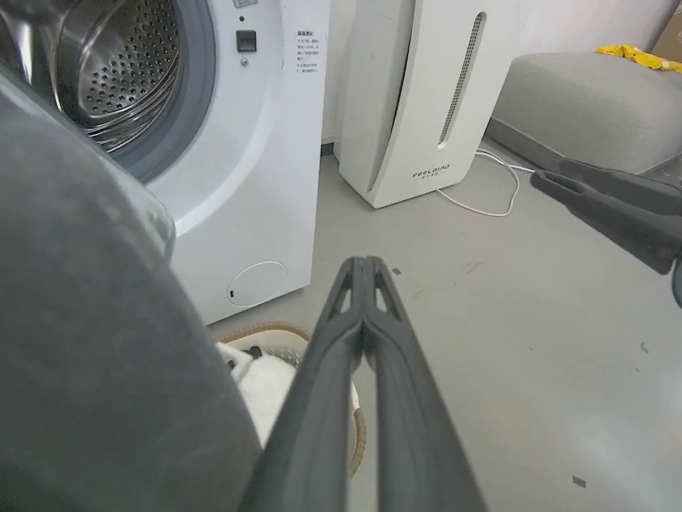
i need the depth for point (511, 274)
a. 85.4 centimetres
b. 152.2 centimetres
a.
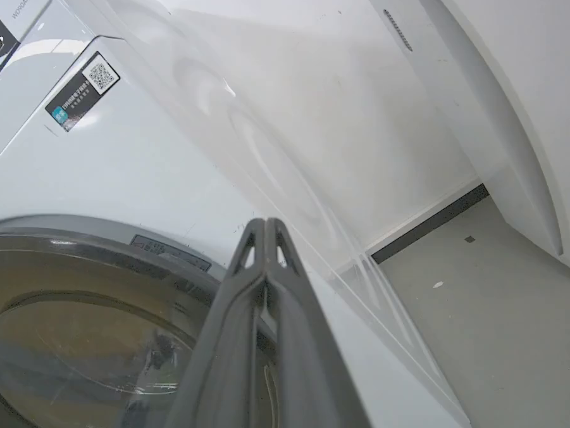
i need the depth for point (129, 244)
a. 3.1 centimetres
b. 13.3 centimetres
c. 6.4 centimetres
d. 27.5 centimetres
d.
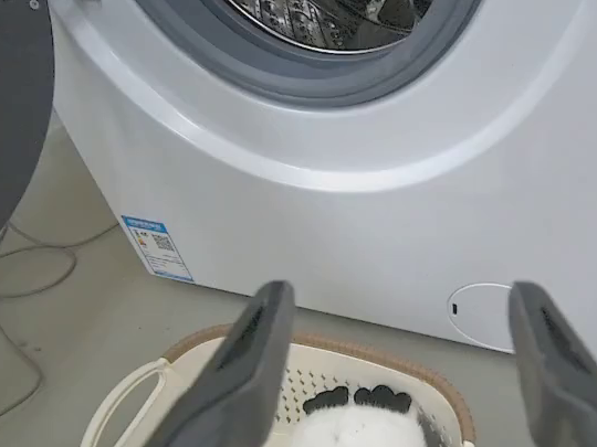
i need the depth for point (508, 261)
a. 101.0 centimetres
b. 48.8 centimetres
b.
